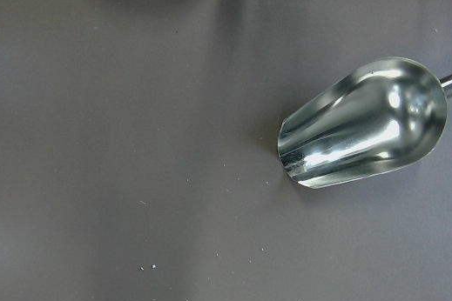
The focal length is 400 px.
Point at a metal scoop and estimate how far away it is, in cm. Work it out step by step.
Pixel: (379, 119)
Opposite edges: (382, 59), (422, 157)
Size in the image = sqrt((422 - 382)^2 + (157 - 59)^2) = 106 px
Physical size: about 9.4 cm
Distance from the camera = focal length * physical size / size in the image = 400 * 9.4 / 106 = 35.5 cm
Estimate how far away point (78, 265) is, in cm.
37.5
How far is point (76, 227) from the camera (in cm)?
37.7
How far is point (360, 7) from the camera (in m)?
0.40
